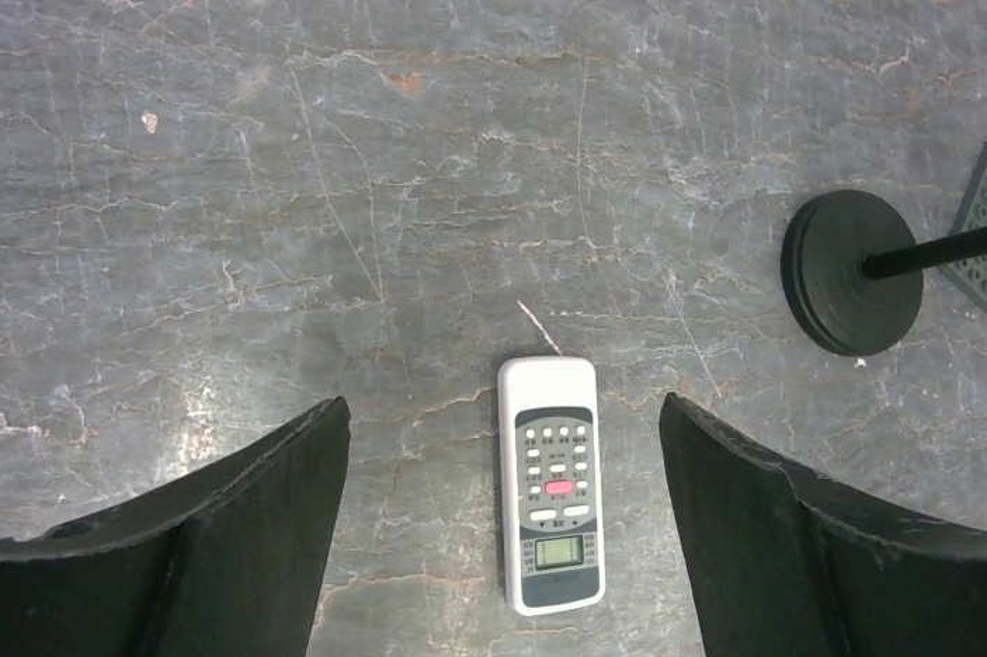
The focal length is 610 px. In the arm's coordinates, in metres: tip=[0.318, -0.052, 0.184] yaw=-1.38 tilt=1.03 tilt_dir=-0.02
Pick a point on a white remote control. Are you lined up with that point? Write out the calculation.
White remote control: at (551, 497)
Where the gripper would land if lowered straight down: (397, 413)
Gap right in the image ≈ 0.079 m
Gap up in the image ≈ -0.045 m
Image right, in the arm's axes = (cos(yaw), sin(yaw)) = (cos(-1.38), sin(-1.38)) = (0.190, -0.982)
Image up, in the arm's axes = (-sin(yaw), cos(yaw)) = (0.982, 0.190)
Move = gap right × image right + gap up × image up = 0.079 × (0.190, -0.982) + (-0.045) × (0.982, 0.190) = (-0.029, -0.086) m
New position = tip + move = (0.318, -0.052) + (-0.029, -0.086) = (0.289, -0.138) m
Distance to move = √((-0.029)² + (-0.086)²) = 0.091 m
Lined up (within 0.02 m)? 0.091 ≥ 0.02, so no
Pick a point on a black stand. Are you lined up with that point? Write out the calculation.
Black stand: at (852, 256)
Where the gripper would land if lowered straight down: (397, 413)
Gap right in the image ≈ 0.294 m
Gap up in the image ≈ 0.102 m
Image right, in the arm's axes = (cos(yaw), sin(yaw)) = (cos(-1.38), sin(-1.38)) = (0.190, -0.982)
Image up, in the arm's axes = (-sin(yaw), cos(yaw)) = (0.982, 0.190)
Move = gap right × image right + gap up × image up = 0.294 × (0.190, -0.982) + 0.102 × (0.982, 0.190) = (0.156, -0.269) m
New position = tip + move = (0.318, -0.052) + (0.156, -0.269) = (0.474, -0.321) m
Distance to move = √(0.156² + (-0.269)²) = 0.311 m
Lined up (within 0.02 m)? 0.311 ≥ 0.02, so no
